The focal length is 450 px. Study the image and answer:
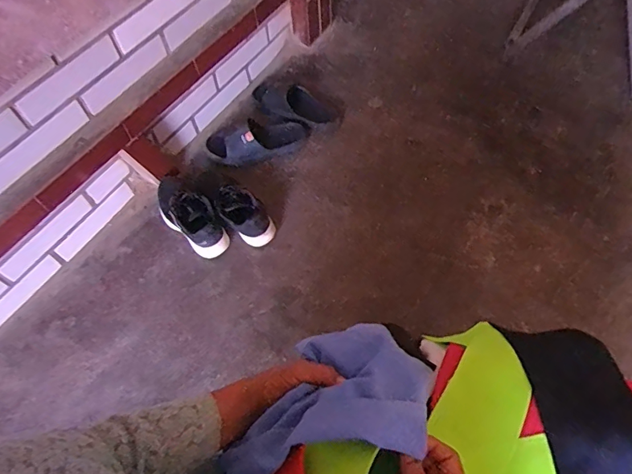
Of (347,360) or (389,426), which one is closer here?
(389,426)

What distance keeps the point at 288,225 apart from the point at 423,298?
0.37 metres

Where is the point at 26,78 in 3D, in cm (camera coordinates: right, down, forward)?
(-49.0, -26.7, 76.7)

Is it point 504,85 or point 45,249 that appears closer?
point 45,249

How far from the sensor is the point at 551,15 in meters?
1.28

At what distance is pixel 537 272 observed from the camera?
1066 mm

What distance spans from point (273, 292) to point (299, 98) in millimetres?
562

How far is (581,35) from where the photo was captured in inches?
50.00

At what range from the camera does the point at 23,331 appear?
3.308 feet

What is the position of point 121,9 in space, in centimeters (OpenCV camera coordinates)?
(-38.2, -44.7, 89.2)

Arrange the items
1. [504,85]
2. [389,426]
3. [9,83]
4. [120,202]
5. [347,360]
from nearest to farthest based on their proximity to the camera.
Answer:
[389,426], [347,360], [9,83], [120,202], [504,85]

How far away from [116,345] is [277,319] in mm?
354

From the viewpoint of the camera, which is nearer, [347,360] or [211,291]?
[347,360]

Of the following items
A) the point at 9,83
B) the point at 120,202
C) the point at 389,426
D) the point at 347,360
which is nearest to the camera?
the point at 389,426

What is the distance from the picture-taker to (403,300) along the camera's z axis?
1.05 meters

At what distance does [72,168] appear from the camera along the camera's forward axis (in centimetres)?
94.6

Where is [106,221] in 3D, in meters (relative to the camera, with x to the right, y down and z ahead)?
(-0.528, -0.039, 1.144)

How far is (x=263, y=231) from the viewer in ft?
3.60

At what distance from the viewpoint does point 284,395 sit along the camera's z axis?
47.5 centimetres

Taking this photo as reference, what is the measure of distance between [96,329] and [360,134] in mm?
816

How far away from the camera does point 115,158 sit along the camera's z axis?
104.3 centimetres

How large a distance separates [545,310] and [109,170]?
104.8 cm

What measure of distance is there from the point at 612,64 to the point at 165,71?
3.960 feet
